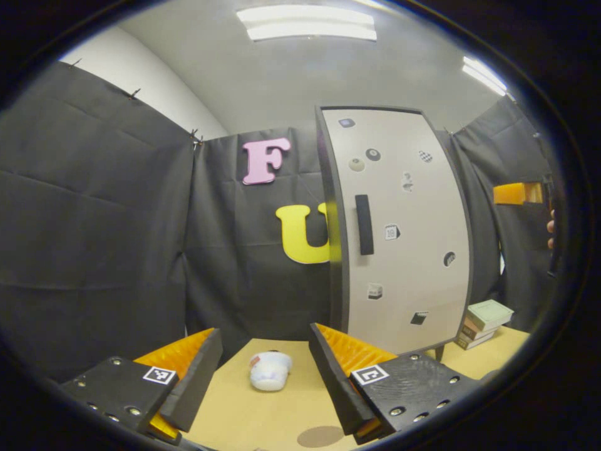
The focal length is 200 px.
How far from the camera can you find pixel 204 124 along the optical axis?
2.035 meters

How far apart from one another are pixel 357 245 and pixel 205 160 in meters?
1.158

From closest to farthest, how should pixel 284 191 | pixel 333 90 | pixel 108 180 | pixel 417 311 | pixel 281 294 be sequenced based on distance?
1. pixel 417 311
2. pixel 108 180
3. pixel 281 294
4. pixel 284 191
5. pixel 333 90

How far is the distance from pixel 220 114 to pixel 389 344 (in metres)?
3.214

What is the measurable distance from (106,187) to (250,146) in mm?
909

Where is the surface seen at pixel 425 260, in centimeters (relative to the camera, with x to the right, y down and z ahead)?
(33.0, 9.9, 44.2)

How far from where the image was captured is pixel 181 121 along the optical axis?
1.555 meters

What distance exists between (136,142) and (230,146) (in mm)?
633

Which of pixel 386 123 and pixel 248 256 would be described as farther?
pixel 248 256

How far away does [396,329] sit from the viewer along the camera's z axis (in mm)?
409

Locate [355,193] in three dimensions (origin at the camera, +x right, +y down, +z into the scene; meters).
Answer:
(0.142, -0.091, 0.495)

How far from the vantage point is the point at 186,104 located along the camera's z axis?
1635 mm

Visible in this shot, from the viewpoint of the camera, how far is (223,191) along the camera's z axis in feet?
3.567

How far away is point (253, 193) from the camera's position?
1076 mm

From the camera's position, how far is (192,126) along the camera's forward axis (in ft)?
5.768

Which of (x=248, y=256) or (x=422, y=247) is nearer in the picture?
(x=422, y=247)

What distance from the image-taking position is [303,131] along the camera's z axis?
47.46 inches

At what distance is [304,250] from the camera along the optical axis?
958mm

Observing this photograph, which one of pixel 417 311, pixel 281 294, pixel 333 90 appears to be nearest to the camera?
pixel 417 311

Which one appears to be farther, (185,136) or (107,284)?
(185,136)

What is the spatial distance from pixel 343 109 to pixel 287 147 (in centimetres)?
63.6

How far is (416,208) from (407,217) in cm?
4.2

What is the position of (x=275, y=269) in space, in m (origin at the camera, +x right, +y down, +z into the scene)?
(-0.118, 0.247, 0.959)
